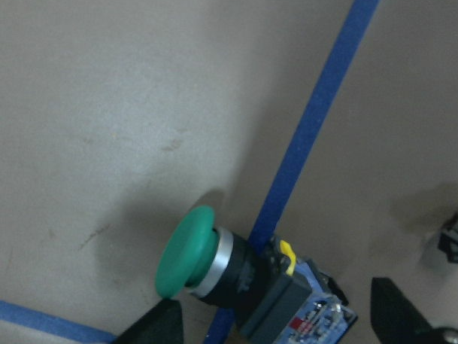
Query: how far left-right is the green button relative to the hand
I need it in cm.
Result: left: 3.1
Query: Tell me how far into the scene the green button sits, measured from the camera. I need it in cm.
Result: 12.7
